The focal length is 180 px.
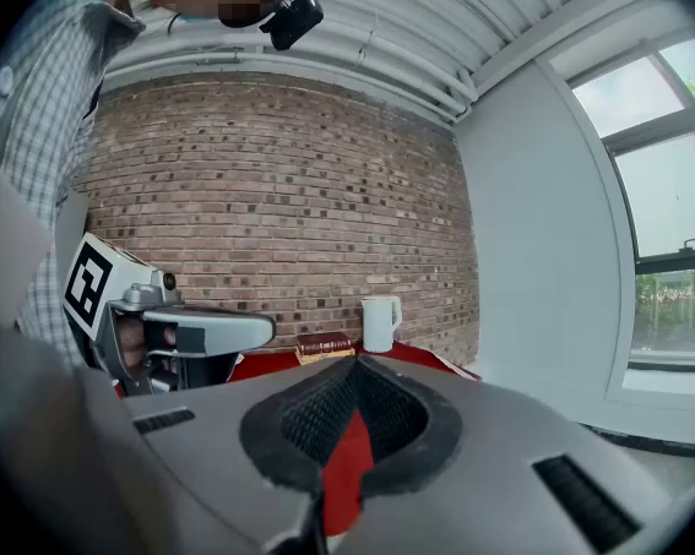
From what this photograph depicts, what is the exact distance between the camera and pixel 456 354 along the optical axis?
125.1 cm

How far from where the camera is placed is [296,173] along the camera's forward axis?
0.893 meters

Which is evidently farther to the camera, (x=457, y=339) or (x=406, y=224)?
(x=457, y=339)

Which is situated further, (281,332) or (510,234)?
(510,234)

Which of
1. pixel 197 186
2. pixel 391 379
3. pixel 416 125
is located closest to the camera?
pixel 391 379

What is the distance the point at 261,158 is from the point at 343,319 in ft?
3.161

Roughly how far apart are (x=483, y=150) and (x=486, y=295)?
1266 mm

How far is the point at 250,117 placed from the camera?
79.8 centimetres

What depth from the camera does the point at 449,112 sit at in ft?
3.814

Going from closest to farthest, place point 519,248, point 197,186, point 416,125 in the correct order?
point 197,186 < point 519,248 < point 416,125

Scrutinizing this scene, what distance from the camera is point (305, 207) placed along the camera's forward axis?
0.911 m

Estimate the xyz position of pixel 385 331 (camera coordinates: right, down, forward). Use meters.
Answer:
(0.179, 0.259, 0.856)

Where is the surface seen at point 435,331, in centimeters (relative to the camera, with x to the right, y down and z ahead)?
(60.4, 37.9, 117.9)

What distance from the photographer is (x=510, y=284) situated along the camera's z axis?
109.4 cm

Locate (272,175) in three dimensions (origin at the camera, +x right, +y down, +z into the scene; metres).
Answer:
(-0.395, -0.524, 0.853)

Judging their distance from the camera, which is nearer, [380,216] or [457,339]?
[380,216]

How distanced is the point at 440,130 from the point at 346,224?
1.431m

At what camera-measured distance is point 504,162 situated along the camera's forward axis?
1008mm

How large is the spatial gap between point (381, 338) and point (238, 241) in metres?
0.817

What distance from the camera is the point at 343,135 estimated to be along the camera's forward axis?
0.989m

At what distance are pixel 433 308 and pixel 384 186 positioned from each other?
34.01 inches

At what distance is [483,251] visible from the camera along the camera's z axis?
1.305 metres

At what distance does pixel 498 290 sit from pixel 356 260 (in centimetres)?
116.3
